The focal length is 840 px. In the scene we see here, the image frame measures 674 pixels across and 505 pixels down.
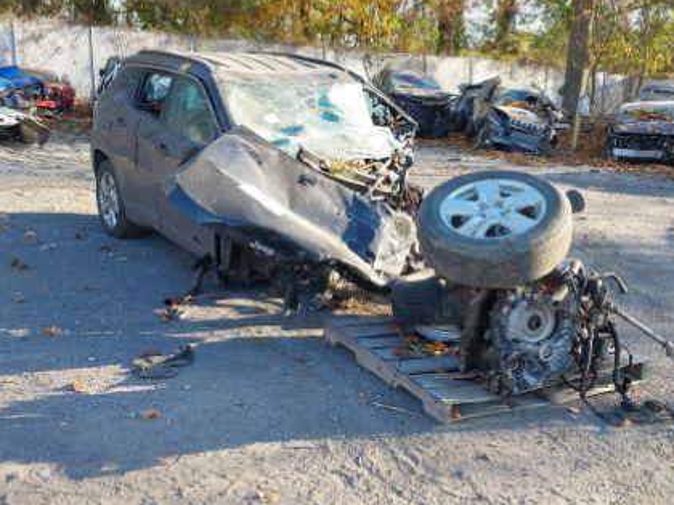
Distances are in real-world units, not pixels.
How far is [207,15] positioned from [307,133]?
79.8 ft

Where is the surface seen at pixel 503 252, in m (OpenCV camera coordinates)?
(0.87, 0.00, 4.36)

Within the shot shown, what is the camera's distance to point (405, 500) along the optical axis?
3826 mm

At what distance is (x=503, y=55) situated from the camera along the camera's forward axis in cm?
3769

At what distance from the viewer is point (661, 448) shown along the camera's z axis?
173 inches

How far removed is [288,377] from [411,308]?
0.90 meters

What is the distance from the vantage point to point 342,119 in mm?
7000

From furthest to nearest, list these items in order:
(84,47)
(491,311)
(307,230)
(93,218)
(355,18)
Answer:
(355,18) > (84,47) > (93,218) > (307,230) > (491,311)

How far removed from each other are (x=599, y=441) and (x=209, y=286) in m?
3.57

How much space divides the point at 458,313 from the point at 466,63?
2826cm

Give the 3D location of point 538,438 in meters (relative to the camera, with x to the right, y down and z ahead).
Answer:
(1.08, 1.00, 4.47)

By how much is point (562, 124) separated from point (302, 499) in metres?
17.5

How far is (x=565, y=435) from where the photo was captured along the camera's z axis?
4.51m

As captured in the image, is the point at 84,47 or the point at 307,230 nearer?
the point at 307,230

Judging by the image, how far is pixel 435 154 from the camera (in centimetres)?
1790

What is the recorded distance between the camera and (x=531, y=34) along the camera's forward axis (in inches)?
1550

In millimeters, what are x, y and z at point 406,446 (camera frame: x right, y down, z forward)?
(363, 1007, 4341)

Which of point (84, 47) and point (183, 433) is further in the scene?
point (84, 47)

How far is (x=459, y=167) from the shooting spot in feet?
51.9

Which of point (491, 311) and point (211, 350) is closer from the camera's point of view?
point (491, 311)

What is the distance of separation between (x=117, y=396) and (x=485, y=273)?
2208 mm

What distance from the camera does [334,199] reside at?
587 cm

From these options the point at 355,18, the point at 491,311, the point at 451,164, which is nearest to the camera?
the point at 491,311
